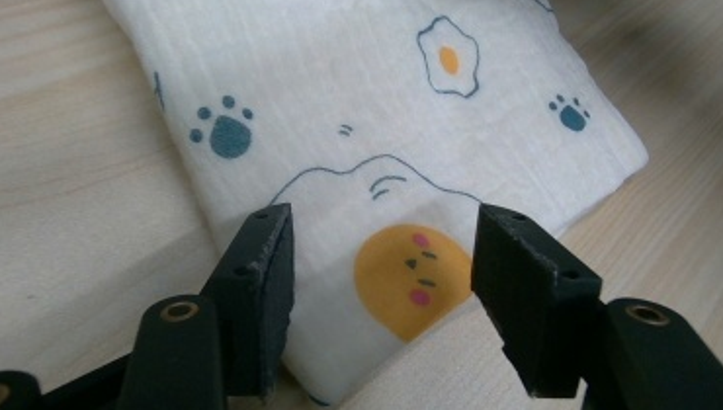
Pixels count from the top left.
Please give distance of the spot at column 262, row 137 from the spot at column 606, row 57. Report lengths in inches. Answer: About 7.2 in apart.
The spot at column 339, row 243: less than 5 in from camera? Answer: Yes
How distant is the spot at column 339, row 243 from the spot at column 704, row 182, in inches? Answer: It's about 7.3 in.
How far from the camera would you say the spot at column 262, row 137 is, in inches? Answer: 3.7 in.
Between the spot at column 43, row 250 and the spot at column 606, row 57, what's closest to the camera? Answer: The spot at column 43, row 250 sits closer.
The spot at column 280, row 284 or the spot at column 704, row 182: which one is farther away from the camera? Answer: The spot at column 704, row 182, it's more distant.
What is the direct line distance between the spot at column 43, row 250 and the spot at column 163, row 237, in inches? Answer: About 1.0 in apart.
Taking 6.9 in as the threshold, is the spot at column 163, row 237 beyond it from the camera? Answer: No
